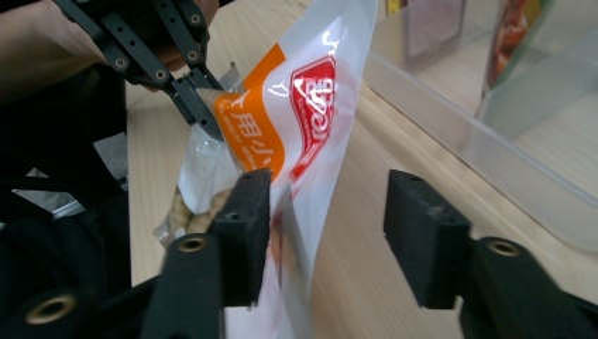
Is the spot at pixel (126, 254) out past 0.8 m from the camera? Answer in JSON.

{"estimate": false}

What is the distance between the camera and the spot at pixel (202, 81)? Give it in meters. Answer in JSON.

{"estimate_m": 0.175}

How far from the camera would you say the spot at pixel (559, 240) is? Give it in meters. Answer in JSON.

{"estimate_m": 0.164}

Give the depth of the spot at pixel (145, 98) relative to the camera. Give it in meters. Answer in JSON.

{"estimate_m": 0.379}

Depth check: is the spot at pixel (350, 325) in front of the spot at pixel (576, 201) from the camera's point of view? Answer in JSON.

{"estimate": false}

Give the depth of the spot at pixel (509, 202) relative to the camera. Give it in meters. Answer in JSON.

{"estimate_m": 0.183}

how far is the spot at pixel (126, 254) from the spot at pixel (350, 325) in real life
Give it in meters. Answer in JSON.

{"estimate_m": 0.246}

